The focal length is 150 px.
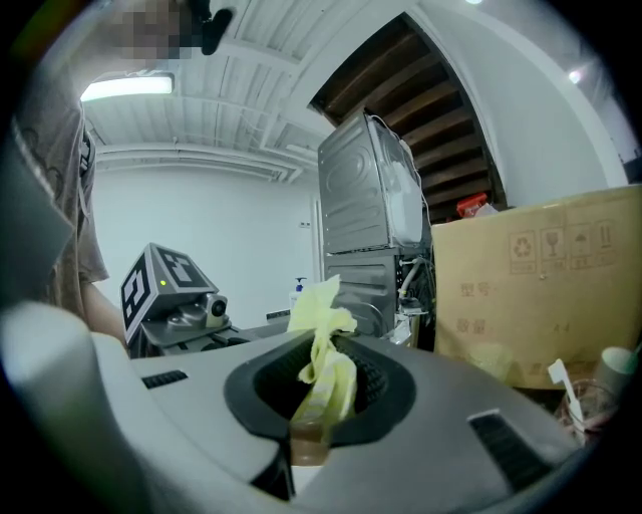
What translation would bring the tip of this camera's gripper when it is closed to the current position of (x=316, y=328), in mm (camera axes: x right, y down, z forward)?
(3, -1, -9)

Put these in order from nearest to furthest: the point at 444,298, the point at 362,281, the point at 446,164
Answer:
the point at 444,298 → the point at 362,281 → the point at 446,164

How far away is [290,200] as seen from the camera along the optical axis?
253.2 cm

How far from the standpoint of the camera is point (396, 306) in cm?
58.7

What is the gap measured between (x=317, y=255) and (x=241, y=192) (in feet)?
5.359

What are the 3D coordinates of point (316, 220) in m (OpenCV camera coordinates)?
(-0.096, -0.618, 2.755)

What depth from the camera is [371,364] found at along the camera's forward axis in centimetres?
6.4

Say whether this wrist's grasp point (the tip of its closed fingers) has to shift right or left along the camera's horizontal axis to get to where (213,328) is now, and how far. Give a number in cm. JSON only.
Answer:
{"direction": "left", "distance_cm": 10.1}

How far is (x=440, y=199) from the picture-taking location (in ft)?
5.115

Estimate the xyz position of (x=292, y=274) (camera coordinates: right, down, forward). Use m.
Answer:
(-0.479, 0.340, 2.441)

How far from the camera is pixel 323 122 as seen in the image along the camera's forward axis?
4.602ft

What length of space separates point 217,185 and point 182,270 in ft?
8.087

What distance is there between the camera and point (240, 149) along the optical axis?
6.286 ft

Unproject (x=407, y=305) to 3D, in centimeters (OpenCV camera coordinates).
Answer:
(16.4, 9.9, 25.8)

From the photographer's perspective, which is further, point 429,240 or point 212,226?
point 212,226

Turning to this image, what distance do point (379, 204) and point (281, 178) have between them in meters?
2.184

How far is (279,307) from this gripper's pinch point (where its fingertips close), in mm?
2390

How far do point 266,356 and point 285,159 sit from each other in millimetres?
2529

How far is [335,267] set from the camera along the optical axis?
0.913 meters

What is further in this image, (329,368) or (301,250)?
(301,250)

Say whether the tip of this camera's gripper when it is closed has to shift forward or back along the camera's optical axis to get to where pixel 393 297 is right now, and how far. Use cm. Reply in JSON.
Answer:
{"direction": "forward", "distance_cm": 49.0}

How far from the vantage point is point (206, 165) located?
167.5 centimetres

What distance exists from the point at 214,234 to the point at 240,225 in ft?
1.286

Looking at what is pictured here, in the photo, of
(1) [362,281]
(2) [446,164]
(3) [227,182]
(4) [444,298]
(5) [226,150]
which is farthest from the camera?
(3) [227,182]

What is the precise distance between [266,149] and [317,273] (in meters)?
2.076

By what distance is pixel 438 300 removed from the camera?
0.860 feet

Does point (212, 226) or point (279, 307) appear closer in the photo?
point (212, 226)
